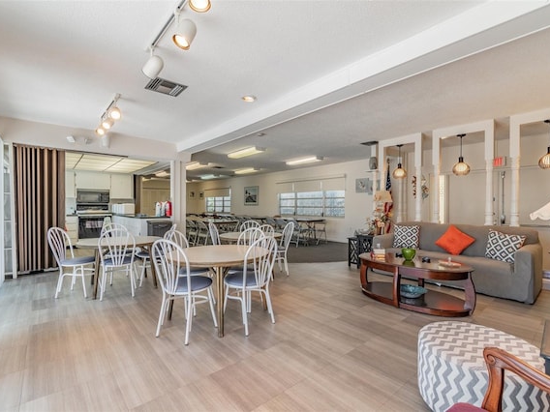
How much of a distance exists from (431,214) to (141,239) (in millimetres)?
6331

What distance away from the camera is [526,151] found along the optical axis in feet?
17.5

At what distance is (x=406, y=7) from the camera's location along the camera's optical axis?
6.17 ft

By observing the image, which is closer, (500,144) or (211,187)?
(500,144)

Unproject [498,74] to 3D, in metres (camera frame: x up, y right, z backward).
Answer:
(1.39, 2.36, -2.81)

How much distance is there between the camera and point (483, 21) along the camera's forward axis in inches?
72.7

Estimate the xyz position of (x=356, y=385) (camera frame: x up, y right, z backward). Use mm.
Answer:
(-1236, 566, -1857)

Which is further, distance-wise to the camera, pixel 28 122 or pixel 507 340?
pixel 28 122

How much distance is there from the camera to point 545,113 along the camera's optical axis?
3865 millimetres

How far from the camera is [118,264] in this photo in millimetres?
3653

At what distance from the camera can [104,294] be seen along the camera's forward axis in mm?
3820

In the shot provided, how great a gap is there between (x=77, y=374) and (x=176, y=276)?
3.12ft

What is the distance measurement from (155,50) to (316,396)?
3.06m

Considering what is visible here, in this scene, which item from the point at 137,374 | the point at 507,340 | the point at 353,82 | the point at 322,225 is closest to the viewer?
the point at 507,340

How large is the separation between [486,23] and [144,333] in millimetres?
3770

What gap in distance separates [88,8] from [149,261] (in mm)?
3671

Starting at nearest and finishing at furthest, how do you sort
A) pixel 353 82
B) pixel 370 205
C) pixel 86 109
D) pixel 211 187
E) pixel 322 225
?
1. pixel 353 82
2. pixel 86 109
3. pixel 370 205
4. pixel 322 225
5. pixel 211 187

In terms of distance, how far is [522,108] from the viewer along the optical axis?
383 centimetres

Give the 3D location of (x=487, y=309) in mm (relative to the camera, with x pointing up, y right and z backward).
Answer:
(-1243, 2567, -3206)

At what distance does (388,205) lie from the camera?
620 centimetres

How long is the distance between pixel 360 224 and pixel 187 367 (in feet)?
22.9

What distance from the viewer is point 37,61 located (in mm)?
2727

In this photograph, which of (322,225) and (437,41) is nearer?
(437,41)
